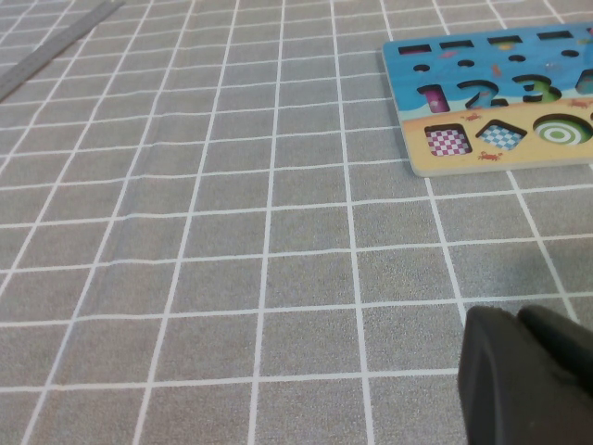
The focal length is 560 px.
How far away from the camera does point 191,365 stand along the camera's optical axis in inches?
10.15

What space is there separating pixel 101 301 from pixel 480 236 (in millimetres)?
200

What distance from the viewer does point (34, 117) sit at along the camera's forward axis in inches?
18.25

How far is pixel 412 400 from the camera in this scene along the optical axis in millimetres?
230

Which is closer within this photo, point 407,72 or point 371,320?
point 371,320

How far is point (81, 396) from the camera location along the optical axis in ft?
0.84

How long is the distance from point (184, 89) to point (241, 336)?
0.867 ft

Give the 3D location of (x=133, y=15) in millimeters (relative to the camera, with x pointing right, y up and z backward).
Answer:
(-173, 224, -599)

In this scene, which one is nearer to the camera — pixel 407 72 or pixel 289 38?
pixel 407 72

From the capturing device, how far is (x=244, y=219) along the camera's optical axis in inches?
13.02

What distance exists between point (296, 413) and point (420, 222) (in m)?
0.13

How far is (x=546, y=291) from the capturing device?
259 mm

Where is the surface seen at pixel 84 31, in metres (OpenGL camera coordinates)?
(-0.220, 0.203, -0.585)

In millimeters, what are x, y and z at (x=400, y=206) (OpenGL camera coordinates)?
(58, 12, -319)

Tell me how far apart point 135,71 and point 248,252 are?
0.27 m

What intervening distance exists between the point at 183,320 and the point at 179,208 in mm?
91

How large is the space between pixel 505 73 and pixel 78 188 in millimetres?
304

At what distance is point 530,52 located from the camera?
0.42 m

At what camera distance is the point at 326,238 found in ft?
1.01

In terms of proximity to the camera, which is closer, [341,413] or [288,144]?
[341,413]

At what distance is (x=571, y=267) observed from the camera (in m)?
0.27

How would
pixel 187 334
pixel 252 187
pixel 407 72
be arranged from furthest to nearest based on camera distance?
pixel 407 72
pixel 252 187
pixel 187 334

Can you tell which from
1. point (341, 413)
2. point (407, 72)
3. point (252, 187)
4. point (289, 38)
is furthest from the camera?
point (289, 38)
